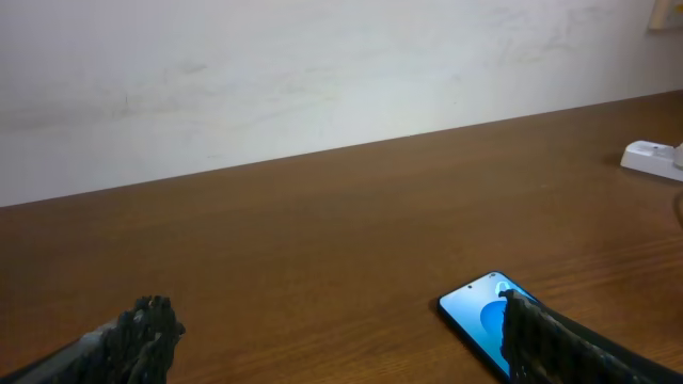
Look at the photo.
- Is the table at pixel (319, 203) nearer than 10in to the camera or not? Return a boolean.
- False
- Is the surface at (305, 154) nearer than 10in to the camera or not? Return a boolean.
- False
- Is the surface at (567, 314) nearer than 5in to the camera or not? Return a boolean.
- False
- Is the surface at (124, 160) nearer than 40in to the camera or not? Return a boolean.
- True
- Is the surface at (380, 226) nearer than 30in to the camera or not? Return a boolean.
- True
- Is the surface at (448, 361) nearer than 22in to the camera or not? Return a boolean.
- True
